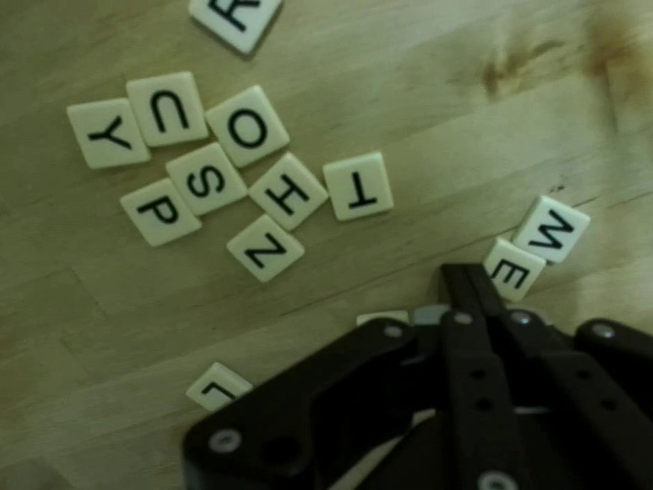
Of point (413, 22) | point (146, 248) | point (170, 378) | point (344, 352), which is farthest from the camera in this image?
point (170, 378)

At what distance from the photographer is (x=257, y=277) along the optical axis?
0.171 metres

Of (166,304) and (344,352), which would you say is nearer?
(344,352)

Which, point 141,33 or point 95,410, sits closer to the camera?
point 141,33

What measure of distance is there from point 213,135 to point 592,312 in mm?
144

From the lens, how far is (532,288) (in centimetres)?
17.2

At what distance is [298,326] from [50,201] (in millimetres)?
90

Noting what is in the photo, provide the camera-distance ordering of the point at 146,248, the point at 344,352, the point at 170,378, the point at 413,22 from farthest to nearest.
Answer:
1. the point at 170,378
2. the point at 146,248
3. the point at 413,22
4. the point at 344,352

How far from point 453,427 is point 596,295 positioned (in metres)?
0.120

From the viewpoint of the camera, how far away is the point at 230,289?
17.8 cm

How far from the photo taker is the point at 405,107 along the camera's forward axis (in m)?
0.147

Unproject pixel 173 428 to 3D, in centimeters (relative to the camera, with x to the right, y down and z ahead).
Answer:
(-6.1, 7.4, 20.8)

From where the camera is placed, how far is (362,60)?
142 mm

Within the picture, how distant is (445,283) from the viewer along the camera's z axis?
153mm

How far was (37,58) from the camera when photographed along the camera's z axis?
14.7cm

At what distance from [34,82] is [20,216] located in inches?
1.74

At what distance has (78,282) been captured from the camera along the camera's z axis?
0.180 meters

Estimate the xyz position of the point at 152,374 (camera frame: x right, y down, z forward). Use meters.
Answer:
(-0.066, 0.049, 0.196)

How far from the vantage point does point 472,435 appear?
0.251 feet

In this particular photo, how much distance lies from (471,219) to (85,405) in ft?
0.540

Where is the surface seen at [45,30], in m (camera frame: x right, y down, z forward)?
(-0.076, -0.058, 0.144)

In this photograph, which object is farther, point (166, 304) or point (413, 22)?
point (166, 304)

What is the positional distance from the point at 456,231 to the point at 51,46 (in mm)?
130
